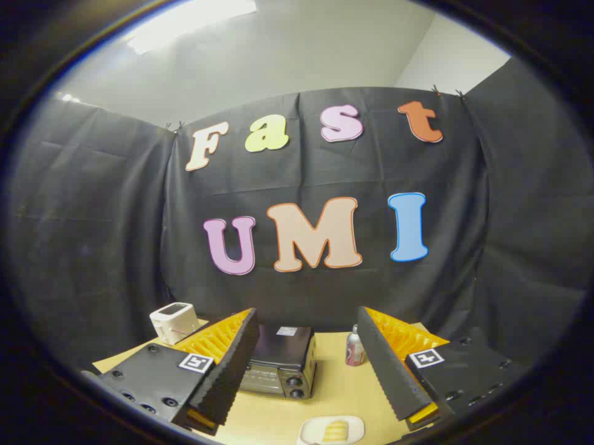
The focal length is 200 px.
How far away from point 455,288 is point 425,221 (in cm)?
38.5

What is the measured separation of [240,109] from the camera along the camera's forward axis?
925 millimetres

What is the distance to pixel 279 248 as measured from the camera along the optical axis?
82.4cm

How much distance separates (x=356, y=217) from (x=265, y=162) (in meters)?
0.475

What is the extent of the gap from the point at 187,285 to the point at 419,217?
1.192 m

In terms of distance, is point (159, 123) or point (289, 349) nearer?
point (289, 349)

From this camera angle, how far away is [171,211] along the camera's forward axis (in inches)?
39.29

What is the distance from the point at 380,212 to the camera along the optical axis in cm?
72.8

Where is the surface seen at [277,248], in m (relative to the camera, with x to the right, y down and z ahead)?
(-0.081, 0.121, 0.828)

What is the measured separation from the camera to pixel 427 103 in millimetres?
664

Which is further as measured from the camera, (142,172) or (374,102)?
(142,172)

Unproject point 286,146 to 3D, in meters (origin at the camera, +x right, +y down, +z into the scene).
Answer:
(-0.049, -0.387, 0.837)

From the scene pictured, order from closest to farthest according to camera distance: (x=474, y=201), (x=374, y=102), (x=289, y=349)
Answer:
(x=289, y=349) < (x=474, y=201) < (x=374, y=102)

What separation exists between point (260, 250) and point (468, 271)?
930mm

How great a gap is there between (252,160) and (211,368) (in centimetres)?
92.5

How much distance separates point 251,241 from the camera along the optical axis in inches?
33.78

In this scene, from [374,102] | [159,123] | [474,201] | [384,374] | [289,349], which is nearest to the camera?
[384,374]

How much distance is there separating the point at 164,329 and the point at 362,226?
0.903 metres

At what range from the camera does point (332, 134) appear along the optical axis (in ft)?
2.585

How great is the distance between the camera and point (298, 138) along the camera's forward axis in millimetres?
824

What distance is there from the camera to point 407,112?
69.5cm

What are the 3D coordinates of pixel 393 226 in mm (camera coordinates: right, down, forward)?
(369, 15, 713)
